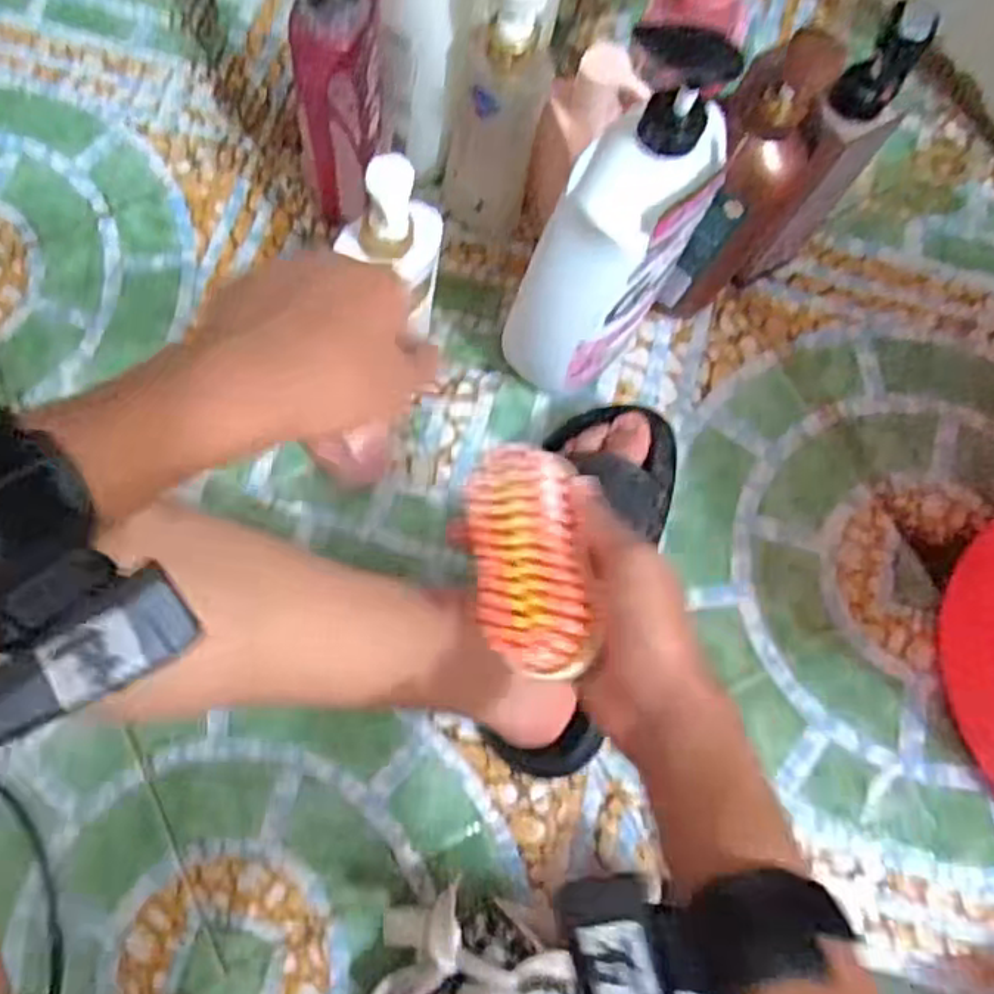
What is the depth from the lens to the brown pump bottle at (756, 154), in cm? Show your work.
Edges: (804, 27), (706, 305)
True size across the line of sight ~ 21.3 cm
Size in pixels = sqrt((804 - 706)**2 + (305 - 27)**2) = 295 px
Focal length ~ 880 px
Distance from the camera = focal length * true size / size in pixels = 880 * 21.3 / 295 = 63.5 cm
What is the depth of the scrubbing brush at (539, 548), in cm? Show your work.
Edges: (512, 444), (543, 679)
True size across the line of sight ~ 12.0 cm
Size in pixels = sqrt((543 - 512)**2 + (679 - 444)**2) = 237 px
Distance from the camera = focal length * true size / size in pixels = 880 * 12.0 / 237 = 44.6 cm
